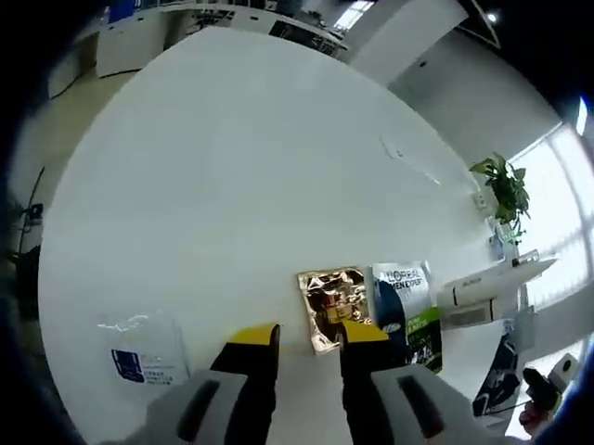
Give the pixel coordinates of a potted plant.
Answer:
[508, 190]

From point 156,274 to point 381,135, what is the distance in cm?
41.0

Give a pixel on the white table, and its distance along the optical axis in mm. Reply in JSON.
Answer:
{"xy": [232, 167], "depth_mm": 155}

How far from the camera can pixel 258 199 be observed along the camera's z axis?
15.6 centimetres

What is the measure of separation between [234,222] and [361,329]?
0.368 ft

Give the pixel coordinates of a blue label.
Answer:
[128, 365]

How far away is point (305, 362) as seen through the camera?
12.2 centimetres

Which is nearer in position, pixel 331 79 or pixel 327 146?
pixel 327 146

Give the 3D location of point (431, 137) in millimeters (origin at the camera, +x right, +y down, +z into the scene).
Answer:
(562, -438, 668)

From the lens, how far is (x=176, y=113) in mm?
145

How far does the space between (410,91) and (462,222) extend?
3075 mm

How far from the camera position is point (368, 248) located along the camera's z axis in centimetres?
19.1

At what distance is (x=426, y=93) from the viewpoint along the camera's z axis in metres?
1.924

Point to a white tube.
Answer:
(487, 287)

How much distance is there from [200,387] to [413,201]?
1.112 ft

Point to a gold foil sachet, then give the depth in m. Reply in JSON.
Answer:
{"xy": [331, 294], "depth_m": 0.150}

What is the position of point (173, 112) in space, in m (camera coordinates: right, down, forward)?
(-0.143, -0.132, 0.143)

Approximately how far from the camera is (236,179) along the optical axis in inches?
6.00

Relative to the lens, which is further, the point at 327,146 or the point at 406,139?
the point at 406,139

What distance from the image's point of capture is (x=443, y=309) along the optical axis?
0.196m

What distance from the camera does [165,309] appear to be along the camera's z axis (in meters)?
0.095

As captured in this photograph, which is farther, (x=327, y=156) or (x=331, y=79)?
(x=331, y=79)
